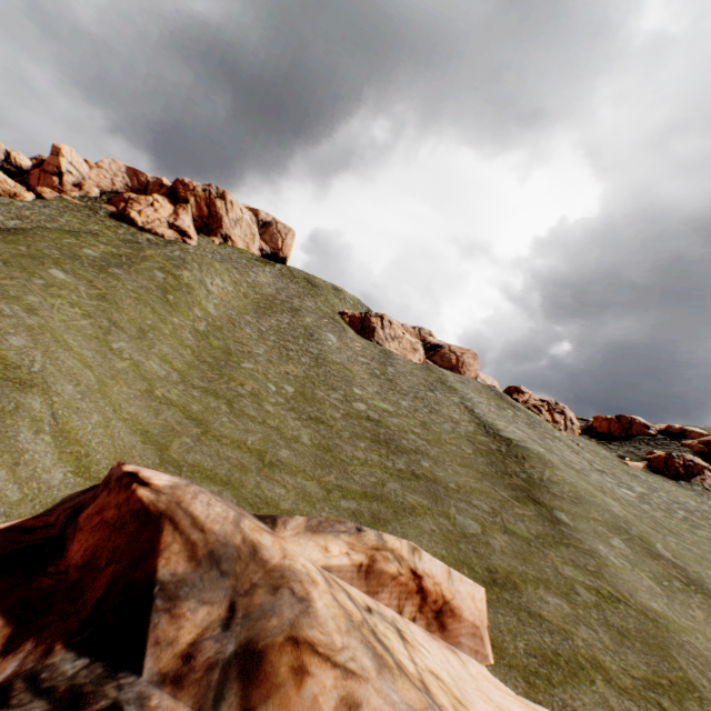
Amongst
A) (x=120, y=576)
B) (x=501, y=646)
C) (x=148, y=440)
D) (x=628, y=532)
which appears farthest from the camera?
(x=628, y=532)

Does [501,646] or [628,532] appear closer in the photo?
[501,646]

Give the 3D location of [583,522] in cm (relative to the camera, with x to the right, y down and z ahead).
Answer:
(1215, 890, 1892)

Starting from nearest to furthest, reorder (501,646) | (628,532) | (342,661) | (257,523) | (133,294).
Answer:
(342,661)
(257,523)
(501,646)
(628,532)
(133,294)

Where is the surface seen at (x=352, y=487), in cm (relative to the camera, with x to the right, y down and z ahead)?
(-13, 614, 1658)

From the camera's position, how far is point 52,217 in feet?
149

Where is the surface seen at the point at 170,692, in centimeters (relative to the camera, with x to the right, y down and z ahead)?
(-241, 440, 464)

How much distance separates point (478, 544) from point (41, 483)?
1485 centimetres

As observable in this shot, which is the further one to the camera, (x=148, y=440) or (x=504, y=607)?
(x=148, y=440)

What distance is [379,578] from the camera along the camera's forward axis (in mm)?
8680

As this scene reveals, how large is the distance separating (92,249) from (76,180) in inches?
1924

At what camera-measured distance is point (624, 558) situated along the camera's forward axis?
55.2 feet

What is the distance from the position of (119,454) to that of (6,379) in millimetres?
3719

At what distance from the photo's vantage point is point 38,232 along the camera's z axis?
78.7ft

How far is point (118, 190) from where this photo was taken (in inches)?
2576

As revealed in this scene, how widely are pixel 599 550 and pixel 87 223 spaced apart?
211ft

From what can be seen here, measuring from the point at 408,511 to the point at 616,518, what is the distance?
13941mm

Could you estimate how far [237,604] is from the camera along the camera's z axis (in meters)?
6.00

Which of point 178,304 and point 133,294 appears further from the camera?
point 178,304

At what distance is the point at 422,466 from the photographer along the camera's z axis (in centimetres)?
2080

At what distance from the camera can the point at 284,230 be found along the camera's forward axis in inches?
3137

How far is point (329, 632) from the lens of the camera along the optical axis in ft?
18.2

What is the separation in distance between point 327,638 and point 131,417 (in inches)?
459
